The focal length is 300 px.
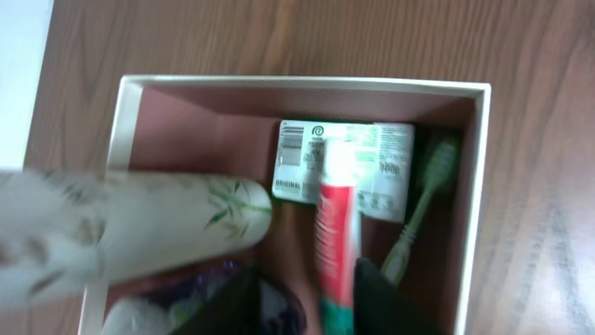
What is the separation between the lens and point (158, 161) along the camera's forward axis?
8.41 inches

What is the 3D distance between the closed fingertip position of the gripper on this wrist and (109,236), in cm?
6.5

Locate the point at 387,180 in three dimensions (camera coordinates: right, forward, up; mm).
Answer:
(50, 172, -8)

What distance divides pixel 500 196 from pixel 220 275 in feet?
0.596

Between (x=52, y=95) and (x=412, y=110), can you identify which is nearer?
(x=412, y=110)

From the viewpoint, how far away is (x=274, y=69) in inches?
9.76

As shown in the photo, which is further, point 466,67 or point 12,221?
point 466,67

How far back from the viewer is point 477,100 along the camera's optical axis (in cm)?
10.7

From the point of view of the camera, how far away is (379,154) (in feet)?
0.575

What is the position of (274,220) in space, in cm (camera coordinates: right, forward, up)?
(-1.9, 23.2, -4.0)

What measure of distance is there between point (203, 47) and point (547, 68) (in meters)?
0.264

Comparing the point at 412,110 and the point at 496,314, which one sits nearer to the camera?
the point at 412,110

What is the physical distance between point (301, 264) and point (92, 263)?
149 millimetres

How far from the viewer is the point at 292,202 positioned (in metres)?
0.197

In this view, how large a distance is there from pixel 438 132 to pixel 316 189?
3.05 inches

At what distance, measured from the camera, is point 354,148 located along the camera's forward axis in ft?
0.591

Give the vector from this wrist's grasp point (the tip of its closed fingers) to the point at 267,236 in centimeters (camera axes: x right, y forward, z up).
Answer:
(-2.4, 13.8, -1.9)

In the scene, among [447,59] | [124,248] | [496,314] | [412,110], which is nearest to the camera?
[124,248]

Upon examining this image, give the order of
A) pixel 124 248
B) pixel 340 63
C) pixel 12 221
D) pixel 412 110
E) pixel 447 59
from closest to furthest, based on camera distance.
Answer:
1. pixel 12 221
2. pixel 124 248
3. pixel 412 110
4. pixel 447 59
5. pixel 340 63

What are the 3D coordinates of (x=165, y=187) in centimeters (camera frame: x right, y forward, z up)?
(-6.1, 13.7, -0.9)

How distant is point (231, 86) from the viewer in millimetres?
153

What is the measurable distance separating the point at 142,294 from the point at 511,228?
0.210 meters

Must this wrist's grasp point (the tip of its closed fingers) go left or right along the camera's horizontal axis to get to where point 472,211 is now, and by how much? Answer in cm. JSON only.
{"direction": "right", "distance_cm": 5.7}

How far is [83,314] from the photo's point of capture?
0.591ft

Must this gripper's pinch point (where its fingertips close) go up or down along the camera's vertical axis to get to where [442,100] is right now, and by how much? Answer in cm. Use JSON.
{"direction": "up", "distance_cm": 6.1}

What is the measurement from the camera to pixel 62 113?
36.3 cm

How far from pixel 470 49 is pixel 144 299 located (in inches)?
9.46
